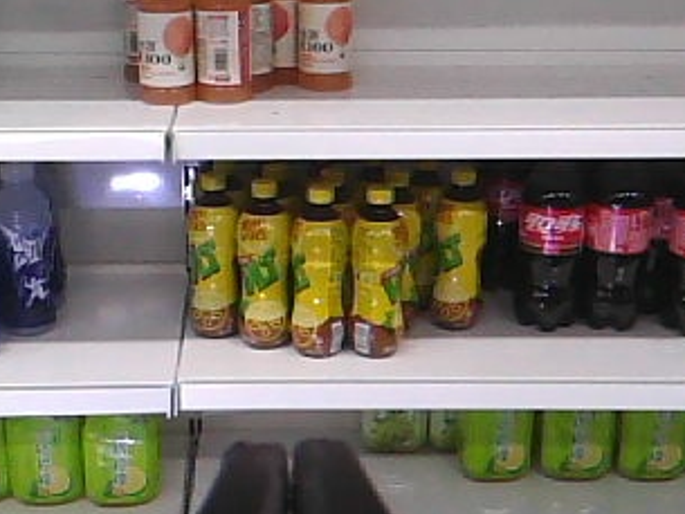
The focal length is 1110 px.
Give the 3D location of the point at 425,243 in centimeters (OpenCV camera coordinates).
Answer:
(10.2, -1.6, 138.4)

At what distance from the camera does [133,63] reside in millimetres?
1352

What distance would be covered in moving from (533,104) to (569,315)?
0.957 ft

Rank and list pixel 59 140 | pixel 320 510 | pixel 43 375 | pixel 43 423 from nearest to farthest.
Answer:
pixel 320 510 < pixel 59 140 < pixel 43 375 < pixel 43 423

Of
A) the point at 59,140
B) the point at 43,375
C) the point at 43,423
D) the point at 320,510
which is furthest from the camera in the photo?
the point at 43,423

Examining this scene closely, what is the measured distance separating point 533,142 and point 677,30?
1.445 feet

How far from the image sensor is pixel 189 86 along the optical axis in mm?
1251

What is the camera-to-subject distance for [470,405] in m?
1.275

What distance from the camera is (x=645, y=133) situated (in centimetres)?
117.0

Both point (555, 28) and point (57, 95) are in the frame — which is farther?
point (555, 28)

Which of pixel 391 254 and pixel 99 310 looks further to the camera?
pixel 99 310

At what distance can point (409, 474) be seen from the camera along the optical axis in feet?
5.055

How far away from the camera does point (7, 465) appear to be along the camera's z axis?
1.457m

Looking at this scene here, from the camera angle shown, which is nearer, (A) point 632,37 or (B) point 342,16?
(B) point 342,16

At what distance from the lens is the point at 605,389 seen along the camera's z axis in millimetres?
1282

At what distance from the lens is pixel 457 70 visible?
1.448m

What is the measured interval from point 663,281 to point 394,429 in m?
0.430

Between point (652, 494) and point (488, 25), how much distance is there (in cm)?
66.4

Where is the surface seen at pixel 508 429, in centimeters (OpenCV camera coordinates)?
(22.0, 23.2, 150.4)

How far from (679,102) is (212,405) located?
24.87 inches

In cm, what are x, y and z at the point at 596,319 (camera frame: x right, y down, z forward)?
(31.5, 7.9, 141.1)

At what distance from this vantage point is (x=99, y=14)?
143.5cm

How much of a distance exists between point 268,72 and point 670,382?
0.589 metres
